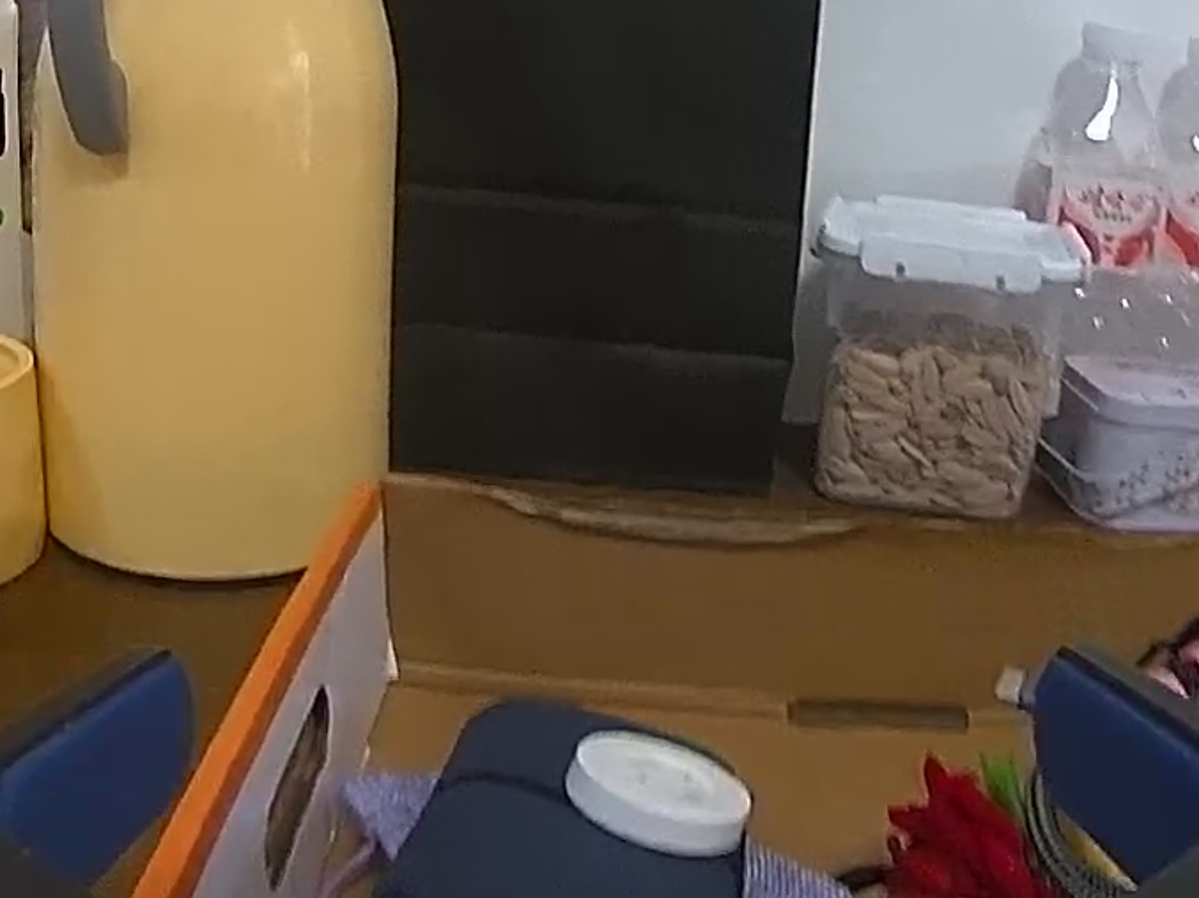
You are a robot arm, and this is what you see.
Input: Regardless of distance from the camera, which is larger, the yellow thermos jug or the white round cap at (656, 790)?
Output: yellow thermos jug
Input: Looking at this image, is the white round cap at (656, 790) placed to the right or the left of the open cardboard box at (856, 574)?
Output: left
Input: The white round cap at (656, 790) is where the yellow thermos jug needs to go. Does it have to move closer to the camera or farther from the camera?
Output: closer
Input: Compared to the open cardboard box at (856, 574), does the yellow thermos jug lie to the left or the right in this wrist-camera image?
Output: left
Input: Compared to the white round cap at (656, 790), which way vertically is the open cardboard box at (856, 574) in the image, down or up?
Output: up
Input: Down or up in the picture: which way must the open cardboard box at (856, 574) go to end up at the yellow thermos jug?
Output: up
